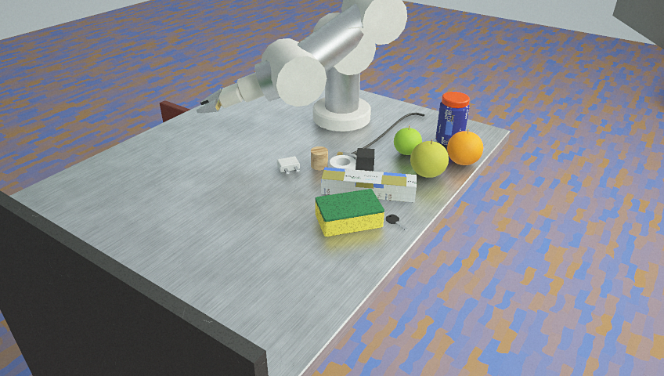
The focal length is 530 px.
From the viewpoint of this photo, the sponge located at x=348, y=212 is 927 mm away.
The distance between the camera and the cube located at x=365, y=159 comes out to 1095 mm.
The spot at x=589, y=334 is farther from the camera than the box located at x=369, y=180 by 914 mm.
Between the spot at x=427, y=359 and the spot at x=111, y=363, the nearer to the camera turns out to be the spot at x=111, y=363.
The estimated distance from the sponge located at x=348, y=212 to the box located at x=369, y=180 is 117 mm.
From the spot at x=323, y=155 to the cube located at x=365, y=159 it is 87 mm.
The scene depth at the spot at x=553, y=348 is 1881 mm.
The spot at x=324, y=177 lies at roughly 1026 mm from the camera.
